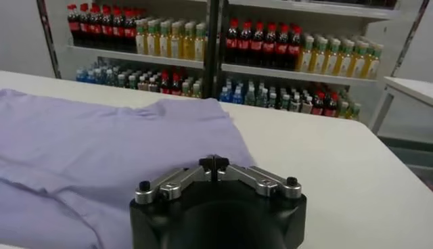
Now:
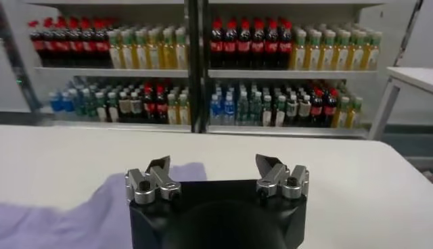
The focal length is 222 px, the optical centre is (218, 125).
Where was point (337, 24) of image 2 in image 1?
[344, 35]
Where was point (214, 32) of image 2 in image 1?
[230, 30]
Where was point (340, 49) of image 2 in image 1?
[344, 57]
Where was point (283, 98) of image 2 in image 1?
[287, 97]
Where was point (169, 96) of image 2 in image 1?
[184, 84]
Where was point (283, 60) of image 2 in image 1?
[291, 62]
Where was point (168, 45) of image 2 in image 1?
[188, 38]
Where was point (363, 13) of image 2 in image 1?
[369, 27]
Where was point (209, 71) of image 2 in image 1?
[222, 65]
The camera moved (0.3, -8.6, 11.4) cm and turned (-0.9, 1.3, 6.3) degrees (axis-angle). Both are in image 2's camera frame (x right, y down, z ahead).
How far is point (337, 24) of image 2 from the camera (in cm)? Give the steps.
In image 1: (344, 35)
Lens distortion: small
Without the rotation = (344, 35) rotated by (0.9, -1.3, -6.3) degrees = (328, 19)
Parallax in x = 328 - 337 = -9 px, too small to triangulate
Depth by eye ≈ 136.7 cm
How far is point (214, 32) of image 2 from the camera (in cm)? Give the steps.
In image 1: (230, 30)
Lens distortion: small
Without the rotation = (230, 30) rotated by (0.9, -1.3, -6.3) degrees = (214, 25)
Parallax in y = 25 - 32 = -7 px, too small to triangulate
Depth by eye ≈ 112.8 cm
